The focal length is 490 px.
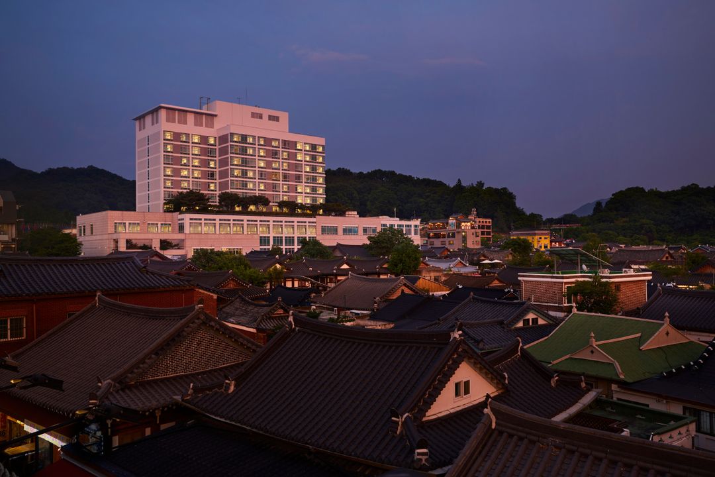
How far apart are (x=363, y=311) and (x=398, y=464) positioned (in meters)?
35.5

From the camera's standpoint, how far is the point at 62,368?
16172 mm

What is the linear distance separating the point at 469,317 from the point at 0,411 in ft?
74.4

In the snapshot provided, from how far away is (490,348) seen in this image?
22.6 meters

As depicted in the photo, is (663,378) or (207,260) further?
(207,260)

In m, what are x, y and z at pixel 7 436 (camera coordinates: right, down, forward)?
(-12.44, 7.03, 17.33)

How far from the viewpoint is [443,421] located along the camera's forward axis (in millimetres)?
10594

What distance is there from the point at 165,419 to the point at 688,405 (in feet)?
55.5

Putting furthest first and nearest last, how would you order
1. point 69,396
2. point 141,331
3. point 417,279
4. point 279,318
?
point 417,279 > point 279,318 > point 141,331 > point 69,396

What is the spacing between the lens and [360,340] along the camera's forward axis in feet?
42.2

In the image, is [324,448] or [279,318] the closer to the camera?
[324,448]

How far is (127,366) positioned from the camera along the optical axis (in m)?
14.0

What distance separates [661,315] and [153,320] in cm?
2580

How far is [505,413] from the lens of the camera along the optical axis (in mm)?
7609

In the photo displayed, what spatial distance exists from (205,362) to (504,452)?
37.3 ft

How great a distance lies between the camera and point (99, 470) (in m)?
11.5

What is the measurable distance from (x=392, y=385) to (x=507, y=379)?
13.6 ft

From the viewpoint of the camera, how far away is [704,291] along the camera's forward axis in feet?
87.5

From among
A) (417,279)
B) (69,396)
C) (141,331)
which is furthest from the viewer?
(417,279)

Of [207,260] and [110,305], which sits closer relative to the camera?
[110,305]

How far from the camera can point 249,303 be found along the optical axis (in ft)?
114

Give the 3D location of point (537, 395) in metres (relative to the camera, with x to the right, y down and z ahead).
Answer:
(5.20, 4.55, 14.09)

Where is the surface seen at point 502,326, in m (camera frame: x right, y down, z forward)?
(7.42, 4.54, 25.00)
